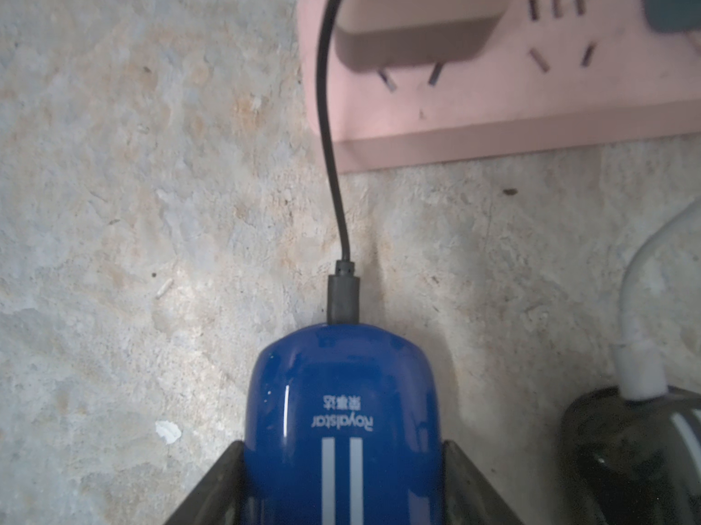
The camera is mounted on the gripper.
plug in frame:
Yep
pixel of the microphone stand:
Can't see any microphone stand
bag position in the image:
No bag visible
the surface at column 54, row 318 range from camera:
10.6 cm
the surface at column 381, row 40 distance to camera:
7.9 cm
